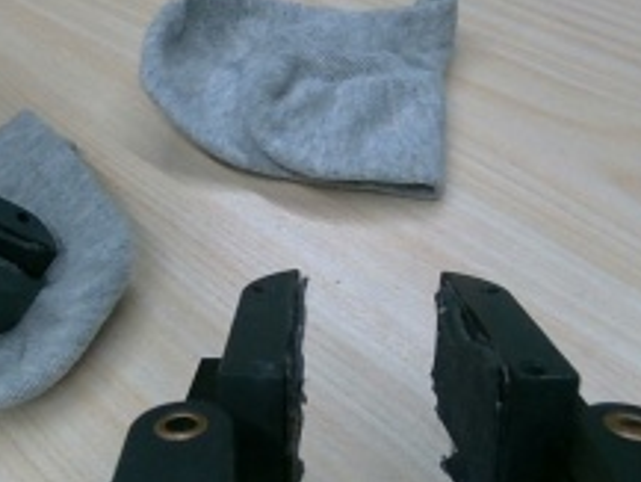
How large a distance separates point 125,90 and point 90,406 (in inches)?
4.65

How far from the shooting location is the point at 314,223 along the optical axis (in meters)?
0.187

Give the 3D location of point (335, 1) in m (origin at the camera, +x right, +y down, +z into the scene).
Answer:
(0.006, -0.091, 0.250)

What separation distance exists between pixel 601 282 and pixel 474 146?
0.057 m

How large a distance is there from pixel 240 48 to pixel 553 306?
13.2cm

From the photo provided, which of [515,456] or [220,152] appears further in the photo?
[220,152]

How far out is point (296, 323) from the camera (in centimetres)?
8.4

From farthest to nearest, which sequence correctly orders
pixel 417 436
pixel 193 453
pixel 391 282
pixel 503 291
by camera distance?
pixel 391 282, pixel 417 436, pixel 503 291, pixel 193 453

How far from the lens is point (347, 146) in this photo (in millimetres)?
187

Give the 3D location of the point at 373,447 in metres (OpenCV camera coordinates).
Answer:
(0.012, 0.048, 0.146)

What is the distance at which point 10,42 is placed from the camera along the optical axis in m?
0.248

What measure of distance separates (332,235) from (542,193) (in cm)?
6.2

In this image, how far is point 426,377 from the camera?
0.512 ft

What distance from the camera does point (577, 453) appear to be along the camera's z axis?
0.069 metres

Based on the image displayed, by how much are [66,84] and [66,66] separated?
0.034 ft

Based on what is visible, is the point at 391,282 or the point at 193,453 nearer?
the point at 193,453

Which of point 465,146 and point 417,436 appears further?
point 465,146

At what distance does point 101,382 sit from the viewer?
0.160m

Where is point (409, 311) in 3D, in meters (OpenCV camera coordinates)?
(0.023, 0.019, 0.167)

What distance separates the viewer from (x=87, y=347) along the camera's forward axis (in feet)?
0.518

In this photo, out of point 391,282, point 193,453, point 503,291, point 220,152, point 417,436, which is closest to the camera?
point 193,453

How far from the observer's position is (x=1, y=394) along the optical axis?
0.149 meters

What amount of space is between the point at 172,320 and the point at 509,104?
0.126m
